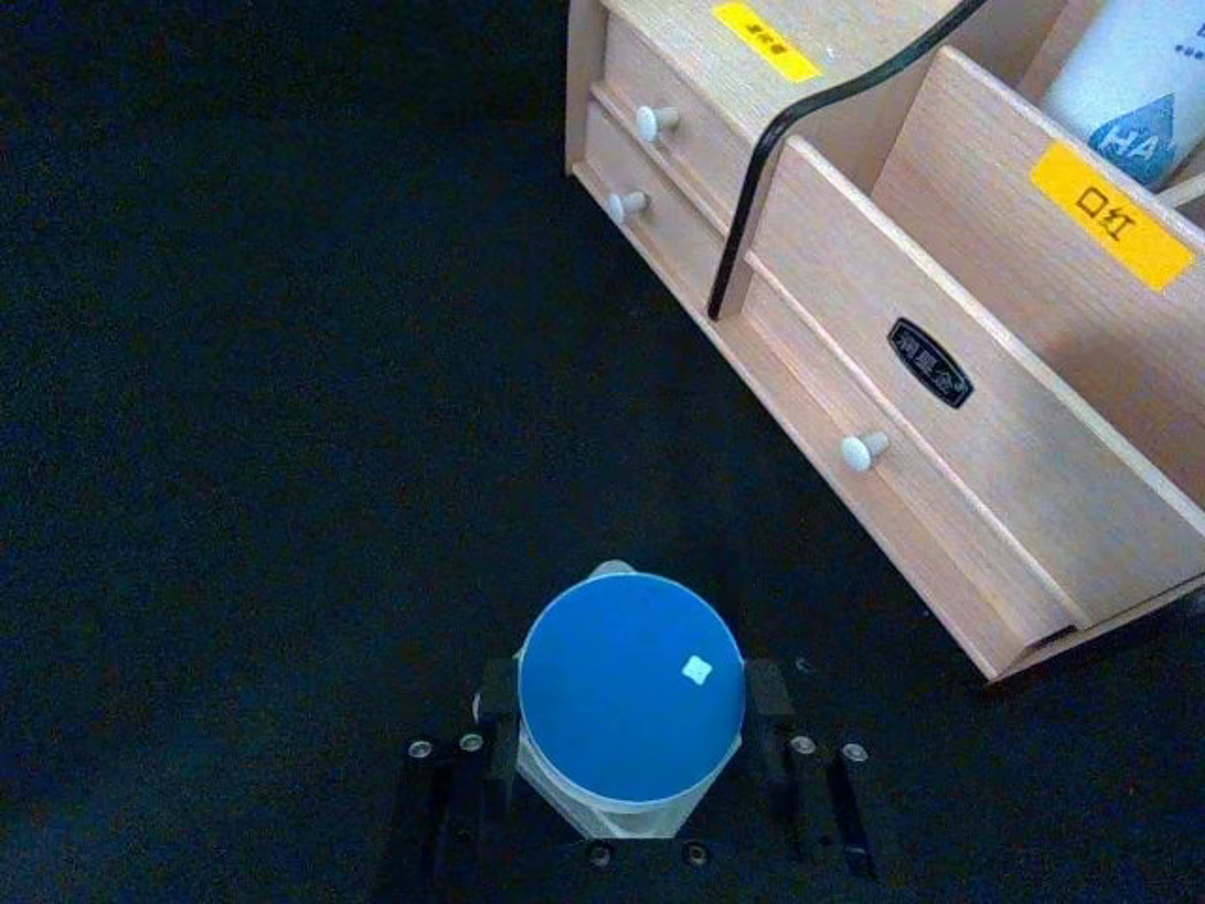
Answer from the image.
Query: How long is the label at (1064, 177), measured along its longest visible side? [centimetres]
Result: Approx. 4.9 centimetres.
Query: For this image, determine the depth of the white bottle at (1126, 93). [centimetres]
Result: Approx. 20.3 centimetres.
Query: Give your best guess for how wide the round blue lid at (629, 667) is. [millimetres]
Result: Approx. 46 millimetres.
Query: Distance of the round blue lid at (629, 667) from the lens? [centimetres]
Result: Approx. 15.5 centimetres.
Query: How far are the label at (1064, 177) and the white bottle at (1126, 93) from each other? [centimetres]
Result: Approx. 2.5 centimetres.
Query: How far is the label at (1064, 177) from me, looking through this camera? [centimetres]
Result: Approx. 21.1 centimetres.
